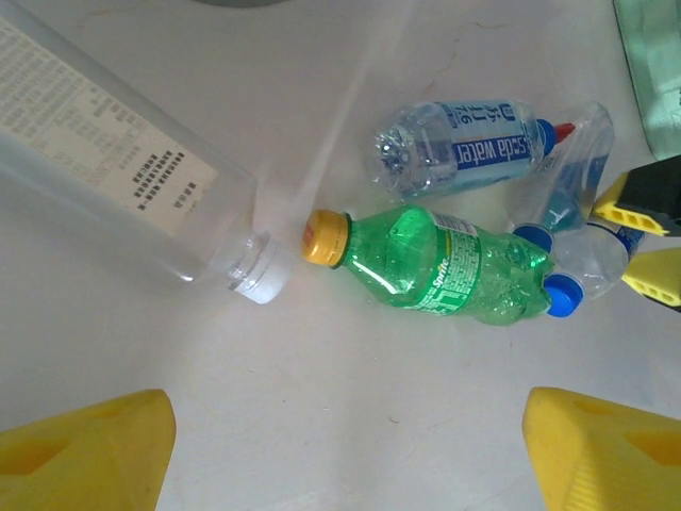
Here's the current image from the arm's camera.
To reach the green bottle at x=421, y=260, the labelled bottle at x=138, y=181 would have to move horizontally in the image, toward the right.
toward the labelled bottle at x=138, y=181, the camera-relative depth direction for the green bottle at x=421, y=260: closer
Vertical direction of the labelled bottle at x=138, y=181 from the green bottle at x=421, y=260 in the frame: up
